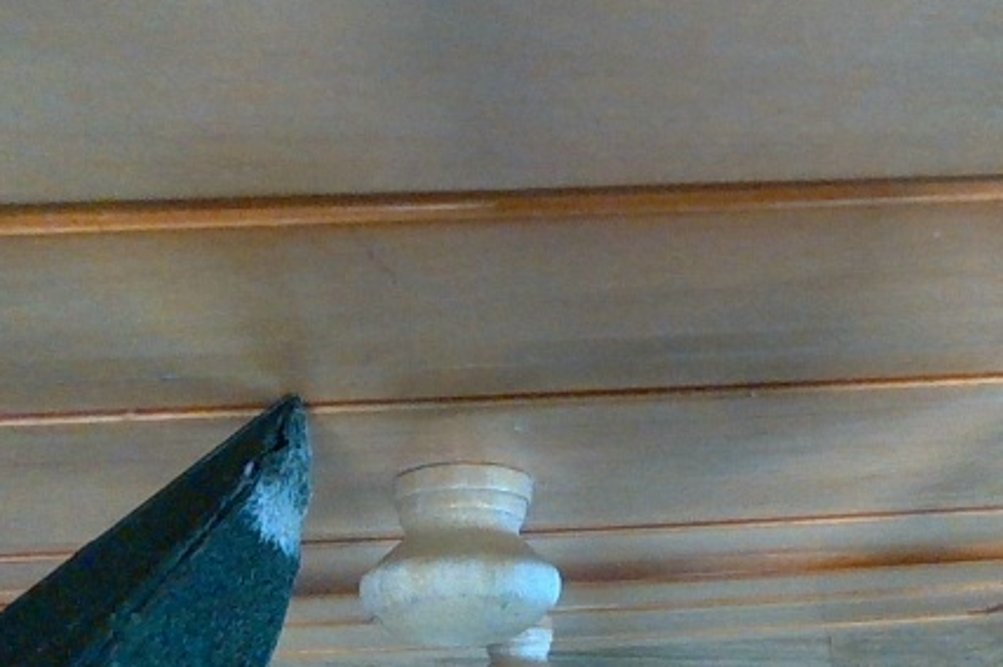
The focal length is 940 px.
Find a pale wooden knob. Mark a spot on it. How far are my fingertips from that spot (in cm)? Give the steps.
Where the fingertips would meet: pixel (664, 412), depth: about 10.0 cm
Pale wooden knob: pixel (459, 578), depth: about 11.3 cm
Ahead = object depth - fingertip depth = 11.3 - 10.0 = 1.3 cm
Right of the fingertips: about -2.4 cm
Down from the fingertips: about 2.3 cm
Straight-line distance = sqrt(ahead^2 + right^2 + down^2) = sqrt(1.3^2 + (-2.4)^2 + 2.3^2) = 3.6 cm
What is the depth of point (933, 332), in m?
0.091
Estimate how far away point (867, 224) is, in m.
0.071
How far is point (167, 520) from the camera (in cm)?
7.6
